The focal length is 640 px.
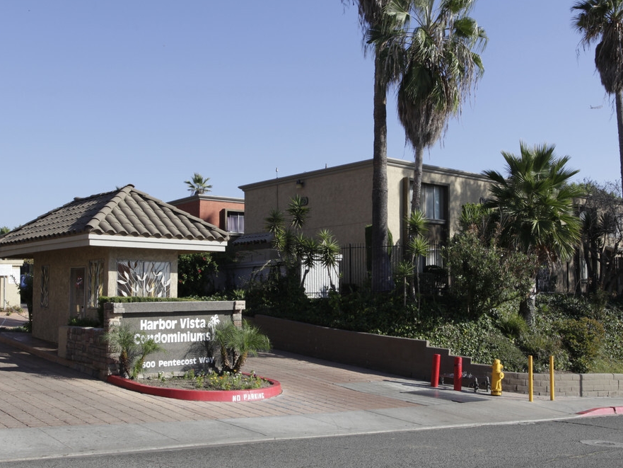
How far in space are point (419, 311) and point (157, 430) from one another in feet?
33.3

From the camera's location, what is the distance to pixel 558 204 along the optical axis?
723 inches

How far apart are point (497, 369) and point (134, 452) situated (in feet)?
31.4

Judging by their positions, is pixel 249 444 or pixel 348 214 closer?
pixel 249 444

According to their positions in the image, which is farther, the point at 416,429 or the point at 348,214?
the point at 348,214

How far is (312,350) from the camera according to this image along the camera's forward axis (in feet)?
61.3

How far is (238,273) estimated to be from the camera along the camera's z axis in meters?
23.7

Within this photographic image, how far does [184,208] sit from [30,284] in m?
10.1

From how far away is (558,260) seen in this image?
62.0 ft

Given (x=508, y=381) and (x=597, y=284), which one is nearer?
(x=508, y=381)

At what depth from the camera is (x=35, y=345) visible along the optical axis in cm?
1543

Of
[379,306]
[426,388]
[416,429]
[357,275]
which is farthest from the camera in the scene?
[357,275]

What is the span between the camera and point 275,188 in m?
27.7

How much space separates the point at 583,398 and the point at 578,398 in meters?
0.11

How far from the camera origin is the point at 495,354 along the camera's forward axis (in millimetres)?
16714

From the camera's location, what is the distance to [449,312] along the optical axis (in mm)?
18258

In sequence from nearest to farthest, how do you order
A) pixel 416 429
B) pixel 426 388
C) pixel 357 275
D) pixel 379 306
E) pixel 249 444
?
pixel 249 444 < pixel 416 429 < pixel 426 388 < pixel 379 306 < pixel 357 275

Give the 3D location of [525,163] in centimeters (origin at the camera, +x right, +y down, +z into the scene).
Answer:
(633, -209, 1913)

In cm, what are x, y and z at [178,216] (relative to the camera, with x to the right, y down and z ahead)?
(-320, -42, 1531)

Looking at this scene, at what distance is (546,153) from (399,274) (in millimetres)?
5917

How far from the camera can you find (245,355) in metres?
13.1

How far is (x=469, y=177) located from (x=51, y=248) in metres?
17.7

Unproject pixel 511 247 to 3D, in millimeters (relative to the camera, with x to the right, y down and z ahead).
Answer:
(5779, 389, 18672)
